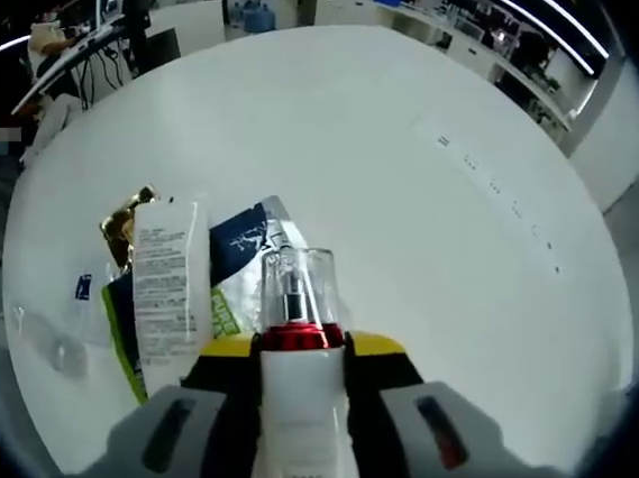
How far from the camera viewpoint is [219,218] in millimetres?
160

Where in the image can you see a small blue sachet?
[82, 287]

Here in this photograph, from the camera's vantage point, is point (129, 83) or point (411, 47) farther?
point (411, 47)

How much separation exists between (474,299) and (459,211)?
82 millimetres

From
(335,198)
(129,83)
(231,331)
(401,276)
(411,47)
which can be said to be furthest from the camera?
(411,47)

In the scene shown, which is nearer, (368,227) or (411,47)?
(368,227)

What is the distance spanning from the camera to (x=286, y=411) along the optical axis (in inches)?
2.90

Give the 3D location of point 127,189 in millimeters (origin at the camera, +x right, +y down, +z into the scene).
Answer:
(-178, -45, 162)

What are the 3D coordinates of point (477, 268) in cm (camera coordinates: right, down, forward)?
(13.5, 2.6, 16.6)

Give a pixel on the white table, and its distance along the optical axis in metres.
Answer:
(396, 164), 0.205 metres

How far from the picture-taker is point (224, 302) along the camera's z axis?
130mm

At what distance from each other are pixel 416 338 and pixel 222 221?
6.16 inches

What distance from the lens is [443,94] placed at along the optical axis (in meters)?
0.309

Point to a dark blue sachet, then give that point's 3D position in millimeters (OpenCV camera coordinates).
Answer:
[237,240], at (-54, 1, 149)

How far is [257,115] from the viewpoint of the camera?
0.218 meters

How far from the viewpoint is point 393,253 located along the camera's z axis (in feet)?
0.537

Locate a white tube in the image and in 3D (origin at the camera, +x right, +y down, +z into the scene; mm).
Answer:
(166,287), at (-80, 27, 104)

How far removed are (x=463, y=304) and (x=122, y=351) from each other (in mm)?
247

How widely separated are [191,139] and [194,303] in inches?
6.79

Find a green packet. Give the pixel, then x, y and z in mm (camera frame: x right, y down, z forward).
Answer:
(220,315), at (-58, 47, 127)

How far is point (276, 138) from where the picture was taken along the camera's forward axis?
20.3 centimetres

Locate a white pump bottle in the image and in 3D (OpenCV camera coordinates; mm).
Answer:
(300,400), at (-6, 63, 76)

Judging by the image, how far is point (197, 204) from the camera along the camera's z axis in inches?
5.29
